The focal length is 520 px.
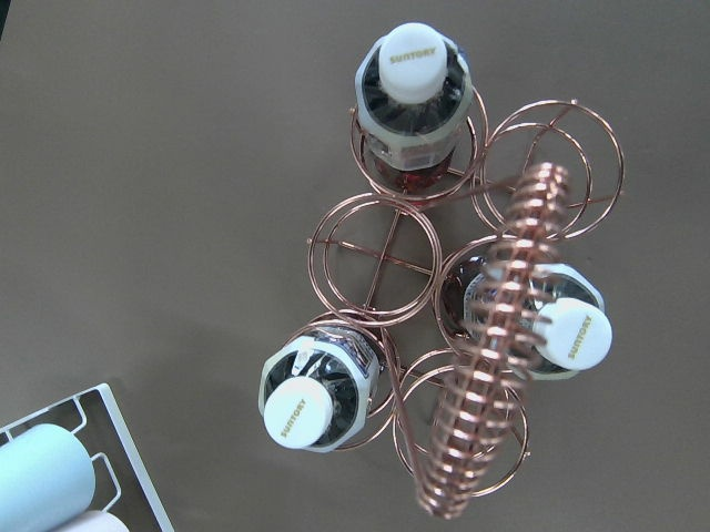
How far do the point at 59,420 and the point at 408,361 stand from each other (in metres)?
0.326

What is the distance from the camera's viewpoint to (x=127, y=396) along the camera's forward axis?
1.555ft

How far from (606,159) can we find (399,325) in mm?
219

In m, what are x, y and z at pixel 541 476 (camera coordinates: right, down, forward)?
(0.160, 0.177, 0.442)

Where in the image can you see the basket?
[489, 367]

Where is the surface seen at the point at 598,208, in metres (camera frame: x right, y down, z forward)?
(0.201, -0.050, 0.428)

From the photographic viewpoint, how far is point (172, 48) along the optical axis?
453 millimetres

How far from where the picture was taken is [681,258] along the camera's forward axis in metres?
0.422

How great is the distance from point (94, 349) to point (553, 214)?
0.423m

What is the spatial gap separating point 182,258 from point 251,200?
0.082 metres

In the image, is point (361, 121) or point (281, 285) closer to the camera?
point (361, 121)

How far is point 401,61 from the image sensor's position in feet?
0.785

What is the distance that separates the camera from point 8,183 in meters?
0.474

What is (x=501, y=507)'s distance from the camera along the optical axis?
0.446 metres

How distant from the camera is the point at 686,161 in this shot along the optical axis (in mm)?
418

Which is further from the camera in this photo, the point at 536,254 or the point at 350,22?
the point at 350,22

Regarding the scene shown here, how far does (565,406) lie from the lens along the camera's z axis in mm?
437

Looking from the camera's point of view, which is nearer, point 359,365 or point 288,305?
point 359,365
